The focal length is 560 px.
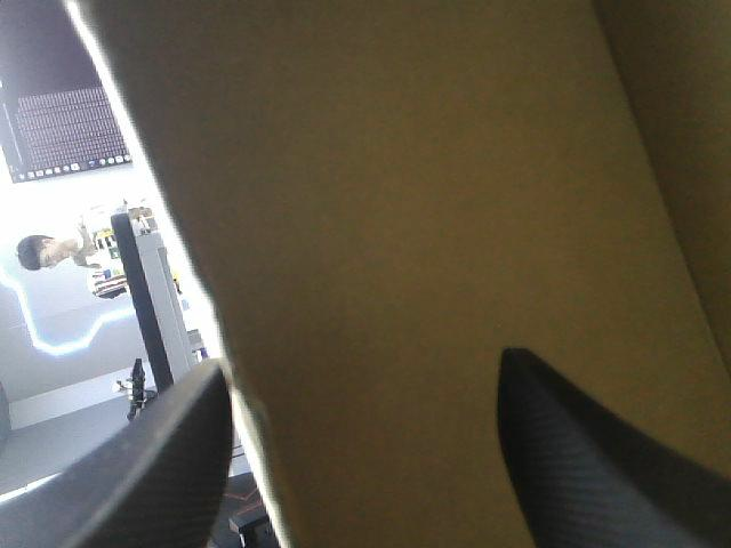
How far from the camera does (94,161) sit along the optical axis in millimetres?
5946

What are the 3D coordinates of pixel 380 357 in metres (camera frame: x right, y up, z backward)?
(0.005, -0.027, -0.135)

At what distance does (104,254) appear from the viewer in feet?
9.945

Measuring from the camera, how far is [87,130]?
5873 mm

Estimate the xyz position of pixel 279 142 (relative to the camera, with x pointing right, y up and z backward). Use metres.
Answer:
(-0.019, 0.024, -0.129)

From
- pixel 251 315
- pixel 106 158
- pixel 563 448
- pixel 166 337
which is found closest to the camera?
pixel 563 448

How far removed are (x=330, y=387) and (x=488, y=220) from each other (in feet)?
0.192

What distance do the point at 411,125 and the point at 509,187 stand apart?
0.032 metres

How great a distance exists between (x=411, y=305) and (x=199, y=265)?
5.1 centimetres

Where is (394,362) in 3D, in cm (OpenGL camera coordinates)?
(0.8, -2.8, -13.6)

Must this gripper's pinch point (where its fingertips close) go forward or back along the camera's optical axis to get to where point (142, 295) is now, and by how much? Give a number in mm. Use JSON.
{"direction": "forward", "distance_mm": 1738}

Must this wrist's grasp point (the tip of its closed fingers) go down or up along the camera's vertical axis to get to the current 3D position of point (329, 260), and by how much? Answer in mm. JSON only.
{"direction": "up", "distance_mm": 28}

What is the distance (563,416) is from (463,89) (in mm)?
88

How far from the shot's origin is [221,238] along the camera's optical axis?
0.123 meters

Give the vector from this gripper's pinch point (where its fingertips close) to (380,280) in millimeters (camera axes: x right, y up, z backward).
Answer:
(3, 23, -16)

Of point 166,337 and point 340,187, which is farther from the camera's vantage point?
point 166,337

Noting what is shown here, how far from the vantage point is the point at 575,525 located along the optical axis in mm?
83

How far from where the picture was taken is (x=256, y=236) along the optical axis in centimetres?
12.6

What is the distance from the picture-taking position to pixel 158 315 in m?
1.885

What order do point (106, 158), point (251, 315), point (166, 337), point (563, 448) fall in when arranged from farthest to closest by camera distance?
point (106, 158)
point (166, 337)
point (251, 315)
point (563, 448)

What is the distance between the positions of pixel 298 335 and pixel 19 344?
5.909 meters

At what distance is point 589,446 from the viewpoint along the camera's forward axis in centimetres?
8.0

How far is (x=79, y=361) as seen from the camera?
5.276 m

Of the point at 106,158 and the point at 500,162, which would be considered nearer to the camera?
the point at 500,162

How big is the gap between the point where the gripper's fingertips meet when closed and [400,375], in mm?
18

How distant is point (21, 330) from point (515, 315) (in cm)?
589.7
